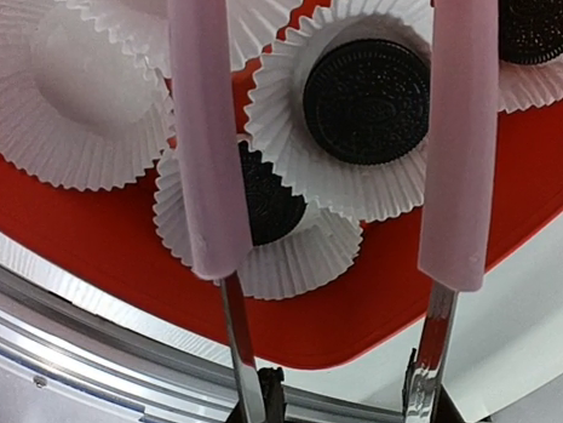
Operator: If a tracker's offset is estimated x minus true x (rightward positive), and it put the estimate on the black cookie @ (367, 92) when the truth was the paper cup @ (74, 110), is the offset negative or positive?
Robot: Positive.
Operator: Swinging the camera left or right would put the paper cup closer to the centre of view. Which is it?
Robot: Left.
